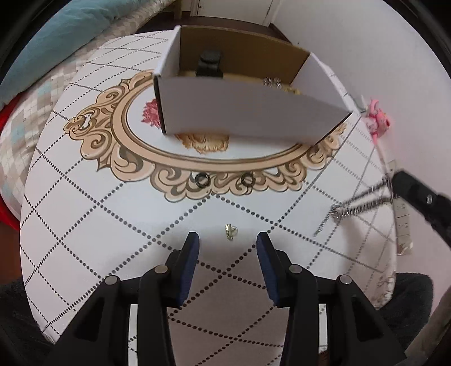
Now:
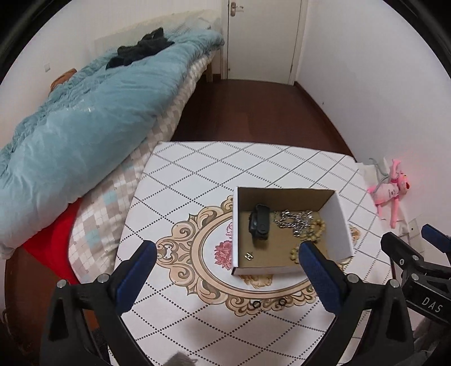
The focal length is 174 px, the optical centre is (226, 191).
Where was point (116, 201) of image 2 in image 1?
[49, 92]
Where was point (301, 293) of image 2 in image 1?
[278, 171]
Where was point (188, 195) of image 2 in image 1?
[126, 65]
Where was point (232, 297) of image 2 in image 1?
[161, 168]
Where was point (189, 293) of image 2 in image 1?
[99, 167]
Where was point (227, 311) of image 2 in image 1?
[153, 193]
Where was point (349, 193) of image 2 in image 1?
hidden
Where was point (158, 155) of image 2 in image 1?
[104, 47]
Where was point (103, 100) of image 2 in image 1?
out of view
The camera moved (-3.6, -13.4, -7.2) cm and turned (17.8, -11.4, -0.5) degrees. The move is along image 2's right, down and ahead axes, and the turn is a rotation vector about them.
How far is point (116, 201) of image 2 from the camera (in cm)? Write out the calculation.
Same point in image 1: (49, 92)
Lens distortion: too large to triangulate
Depth: about 30.3 cm
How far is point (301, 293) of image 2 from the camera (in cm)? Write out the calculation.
Same point in image 1: (278, 171)
Lens distortion: too large to triangulate
Depth: about 22.7 cm
